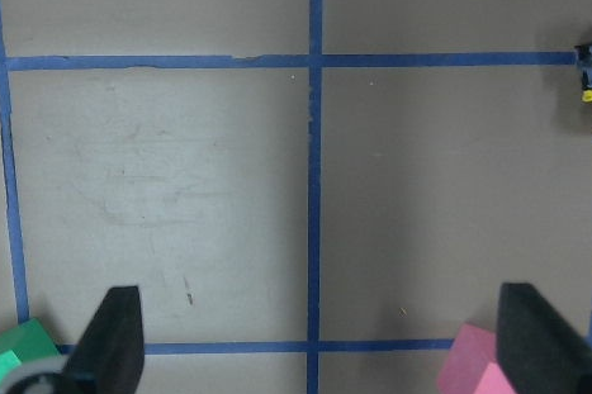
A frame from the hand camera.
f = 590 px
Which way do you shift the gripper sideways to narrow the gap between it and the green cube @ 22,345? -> left
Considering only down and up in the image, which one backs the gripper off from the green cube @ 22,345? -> up
